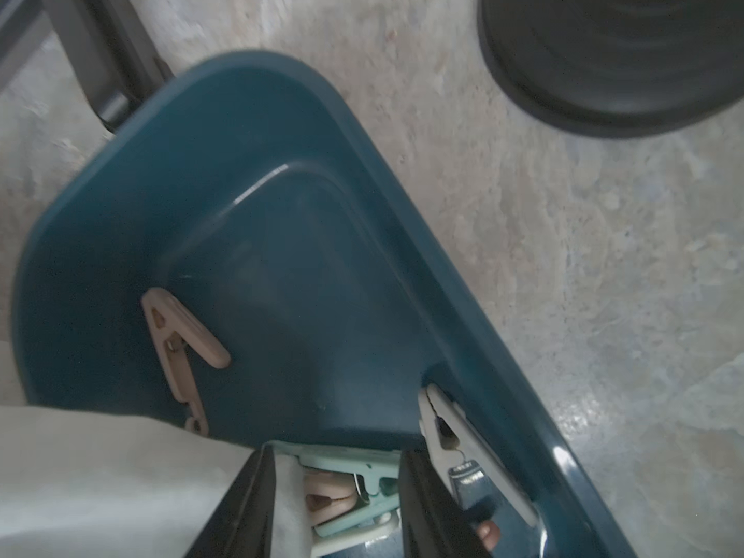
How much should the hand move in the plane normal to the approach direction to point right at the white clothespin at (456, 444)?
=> Right: 4.7 centimetres, down: 3.4 centimetres.
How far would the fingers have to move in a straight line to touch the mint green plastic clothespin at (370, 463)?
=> ~6.3 centimetres.
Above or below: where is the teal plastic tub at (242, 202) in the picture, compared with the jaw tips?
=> Above.
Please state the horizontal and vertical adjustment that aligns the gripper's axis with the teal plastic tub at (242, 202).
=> Left: 5.1 centimetres, up: 3.3 centimetres.
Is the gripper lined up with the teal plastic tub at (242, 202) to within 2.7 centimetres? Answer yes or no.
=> No.
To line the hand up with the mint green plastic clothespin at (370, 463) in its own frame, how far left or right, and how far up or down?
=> Right: 1.4 centimetres, down: 4.9 centimetres.
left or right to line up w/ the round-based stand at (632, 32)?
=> Right.
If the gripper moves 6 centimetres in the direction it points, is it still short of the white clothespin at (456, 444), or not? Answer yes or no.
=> No.
